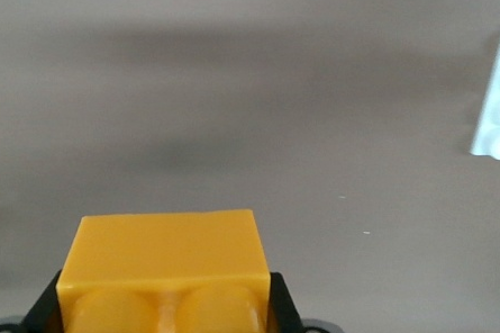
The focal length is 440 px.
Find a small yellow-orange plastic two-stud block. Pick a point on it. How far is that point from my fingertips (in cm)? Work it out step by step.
Where the fingertips would meet: pixel (170, 290), depth ≈ 16.4 cm
Small yellow-orange plastic two-stud block: pixel (155, 286), depth ≈ 12.7 cm
Ahead = object depth - fingertip depth = 12.7 - 16.4 = -3.7 cm
Right of the fingertips ≈ -0.2 cm
Down from the fingertips ≈ -1.5 cm
Straight-line distance = √(ahead² + right² + down²) = √((-3.7)² + (-0.2)² + (-1.5)²) = 4.0 cm
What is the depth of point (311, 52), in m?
0.376
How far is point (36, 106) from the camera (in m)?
0.374
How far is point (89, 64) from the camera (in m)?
0.364
